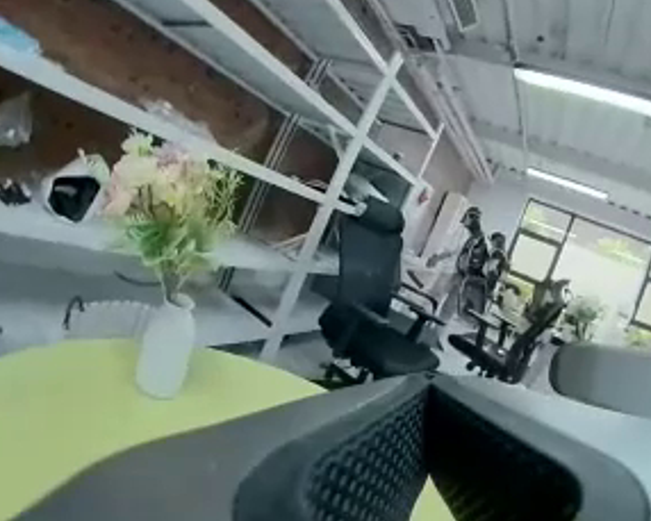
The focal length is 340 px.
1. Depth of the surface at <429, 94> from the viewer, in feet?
11.4
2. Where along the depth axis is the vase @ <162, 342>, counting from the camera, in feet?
1.4
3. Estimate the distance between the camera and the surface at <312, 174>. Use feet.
9.3
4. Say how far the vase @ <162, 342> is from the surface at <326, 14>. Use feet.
5.9
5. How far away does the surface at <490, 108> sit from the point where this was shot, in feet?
12.6
